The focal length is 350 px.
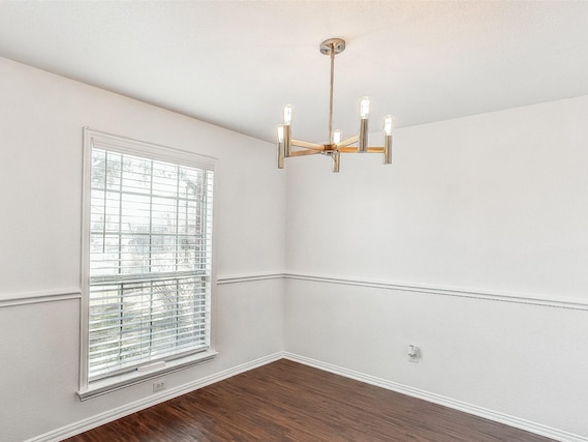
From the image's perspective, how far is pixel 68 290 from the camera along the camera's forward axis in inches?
100

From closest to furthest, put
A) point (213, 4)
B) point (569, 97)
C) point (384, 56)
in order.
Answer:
point (213, 4) < point (384, 56) < point (569, 97)

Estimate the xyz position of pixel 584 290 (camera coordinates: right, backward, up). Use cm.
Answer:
(220, -270, -53)

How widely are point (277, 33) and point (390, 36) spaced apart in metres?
0.63

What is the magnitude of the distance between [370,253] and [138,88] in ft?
8.77

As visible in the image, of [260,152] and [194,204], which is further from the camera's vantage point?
[260,152]

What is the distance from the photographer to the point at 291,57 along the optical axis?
2.21 m

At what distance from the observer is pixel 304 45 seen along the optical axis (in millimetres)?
2060

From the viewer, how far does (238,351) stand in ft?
12.7

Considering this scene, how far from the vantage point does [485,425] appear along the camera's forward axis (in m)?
2.87

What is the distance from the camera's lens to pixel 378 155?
374 cm

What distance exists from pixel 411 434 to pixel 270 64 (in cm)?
290

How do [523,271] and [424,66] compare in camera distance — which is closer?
[424,66]

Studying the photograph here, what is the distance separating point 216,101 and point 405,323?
8.97 ft

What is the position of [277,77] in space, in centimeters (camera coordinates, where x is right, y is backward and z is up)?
(-12, -249, 102)

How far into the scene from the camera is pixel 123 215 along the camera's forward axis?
2.86m

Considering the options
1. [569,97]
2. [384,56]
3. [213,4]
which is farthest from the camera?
[569,97]

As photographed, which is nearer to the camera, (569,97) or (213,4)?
(213,4)

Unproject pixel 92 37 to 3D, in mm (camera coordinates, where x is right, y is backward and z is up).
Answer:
(-1156, -1991, 1048)

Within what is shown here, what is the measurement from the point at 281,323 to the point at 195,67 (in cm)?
314

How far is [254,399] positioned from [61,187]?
242cm

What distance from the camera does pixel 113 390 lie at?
2.79 m

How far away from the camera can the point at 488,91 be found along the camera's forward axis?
2699 millimetres
